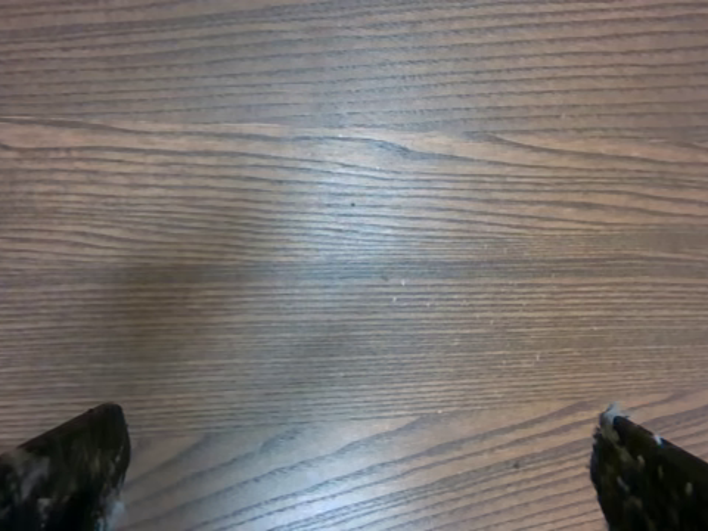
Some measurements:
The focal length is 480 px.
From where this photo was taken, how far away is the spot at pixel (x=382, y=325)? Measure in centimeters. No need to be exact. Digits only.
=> 27
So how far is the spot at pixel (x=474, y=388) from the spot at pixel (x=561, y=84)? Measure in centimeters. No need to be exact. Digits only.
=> 19
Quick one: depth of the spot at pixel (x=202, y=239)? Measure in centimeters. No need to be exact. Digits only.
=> 25
